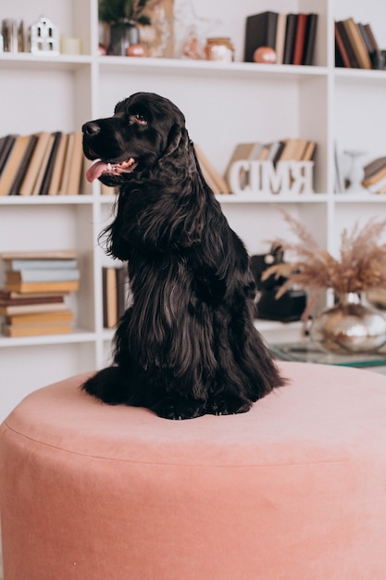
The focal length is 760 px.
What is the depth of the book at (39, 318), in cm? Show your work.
Edges: (5, 319), (73, 315)
Real span: about 25.3 cm
Span in pixels = sqrt((73 - 5)^2 + (319 - 315)^2) = 68 px
Depth = focal length * real span / span in pixels = 760 * 25.3 / 68 = 282.8 cm
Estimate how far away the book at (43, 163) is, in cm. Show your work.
Edges: (53, 136), (34, 195)
Real span: about 23.1 cm
Span in pixels = sqrt((53 - 34)^2 + (195 - 136)^2) = 62 px
Depth = focal length * real span / span in pixels = 760 * 23.1 / 62 = 283.2 cm
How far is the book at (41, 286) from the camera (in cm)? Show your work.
Edges: (3, 288), (78, 286)
Real span: about 27.9 cm
Span in pixels = sqrt((78 - 3)^2 + (288 - 286)^2) = 75 px
Depth = focal length * real span / span in pixels = 760 * 27.9 / 75 = 282.7 cm
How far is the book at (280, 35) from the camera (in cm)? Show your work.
Edges: (282, 13), (278, 64)
Real span: about 20.9 cm
Span in pixels = sqrt((282 - 278)^2 + (64 - 13)^2) = 51 px
Depth = focal length * real span / span in pixels = 760 * 20.9 / 51 = 311.5 cm
